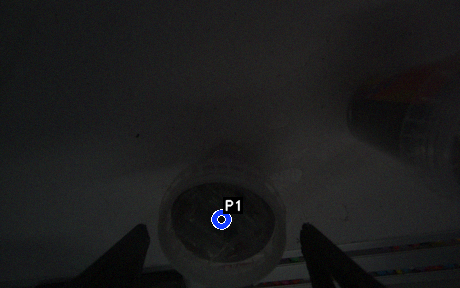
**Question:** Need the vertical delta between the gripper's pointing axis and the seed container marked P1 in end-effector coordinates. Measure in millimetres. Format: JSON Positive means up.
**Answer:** {"up_mm": 14}

